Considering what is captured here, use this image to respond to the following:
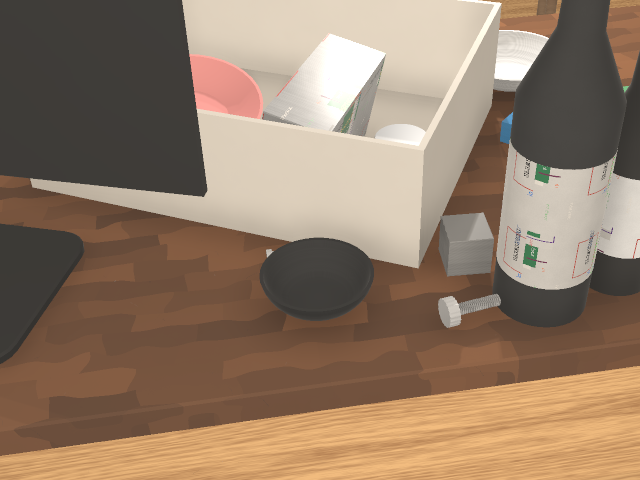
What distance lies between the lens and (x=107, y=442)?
154.2 cm

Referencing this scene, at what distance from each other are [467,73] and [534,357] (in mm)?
275

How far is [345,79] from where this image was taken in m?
0.82

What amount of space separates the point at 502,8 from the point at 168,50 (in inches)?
100.64

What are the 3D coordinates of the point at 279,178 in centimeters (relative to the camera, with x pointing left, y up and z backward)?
(3.5, 5.3, -76.2)

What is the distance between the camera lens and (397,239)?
0.76m

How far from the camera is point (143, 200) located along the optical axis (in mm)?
839

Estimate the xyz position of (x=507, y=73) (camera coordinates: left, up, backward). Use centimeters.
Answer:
(-22.0, 19.5, -103.5)

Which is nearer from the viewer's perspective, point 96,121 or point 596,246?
point 96,121

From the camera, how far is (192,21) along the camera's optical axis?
1.05 meters

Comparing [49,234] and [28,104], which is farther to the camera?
[49,234]

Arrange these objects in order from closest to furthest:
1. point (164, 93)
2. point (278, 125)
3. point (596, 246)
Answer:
point (164, 93), point (596, 246), point (278, 125)

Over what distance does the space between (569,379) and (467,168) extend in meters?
0.86

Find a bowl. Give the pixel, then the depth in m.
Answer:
(317, 278), 0.753 m

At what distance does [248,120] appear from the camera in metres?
0.74

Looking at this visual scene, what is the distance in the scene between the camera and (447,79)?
979 mm

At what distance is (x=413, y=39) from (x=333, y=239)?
0.32 meters

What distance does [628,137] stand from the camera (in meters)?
0.65
